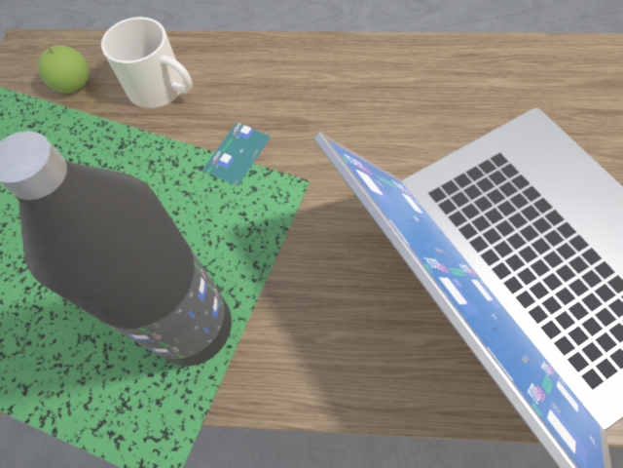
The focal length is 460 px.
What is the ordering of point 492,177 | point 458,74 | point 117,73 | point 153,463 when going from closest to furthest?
point 153,463 → point 492,177 → point 117,73 → point 458,74

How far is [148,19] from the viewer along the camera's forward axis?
23.64 inches

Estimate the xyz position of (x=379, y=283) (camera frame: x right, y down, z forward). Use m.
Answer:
(0.076, 0.055, 0.516)

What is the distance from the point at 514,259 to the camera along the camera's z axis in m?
0.509

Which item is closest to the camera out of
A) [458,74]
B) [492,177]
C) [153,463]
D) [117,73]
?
[153,463]

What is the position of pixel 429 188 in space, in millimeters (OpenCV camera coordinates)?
(143, -55, 554)

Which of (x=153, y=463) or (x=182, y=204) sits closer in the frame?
(x=153, y=463)

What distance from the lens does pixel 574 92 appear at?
62.7cm

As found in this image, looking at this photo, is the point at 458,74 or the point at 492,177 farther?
the point at 458,74

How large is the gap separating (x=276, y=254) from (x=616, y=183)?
0.413 metres

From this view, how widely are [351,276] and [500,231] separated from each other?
0.178 meters

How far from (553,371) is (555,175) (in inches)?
9.56

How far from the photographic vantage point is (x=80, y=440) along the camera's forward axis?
454mm

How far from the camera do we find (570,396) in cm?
41.7

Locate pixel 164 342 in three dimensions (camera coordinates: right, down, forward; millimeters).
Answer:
(-125, 92, 389)

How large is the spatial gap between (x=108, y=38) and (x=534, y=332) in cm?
62.0

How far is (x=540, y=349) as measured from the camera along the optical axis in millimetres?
467

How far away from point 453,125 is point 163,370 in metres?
0.465

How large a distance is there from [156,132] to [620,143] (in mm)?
606

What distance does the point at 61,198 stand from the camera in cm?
23.7

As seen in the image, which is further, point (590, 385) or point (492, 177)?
point (492, 177)

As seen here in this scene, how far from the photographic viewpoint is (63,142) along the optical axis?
61.7cm

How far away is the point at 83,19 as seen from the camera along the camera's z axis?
6.449 ft
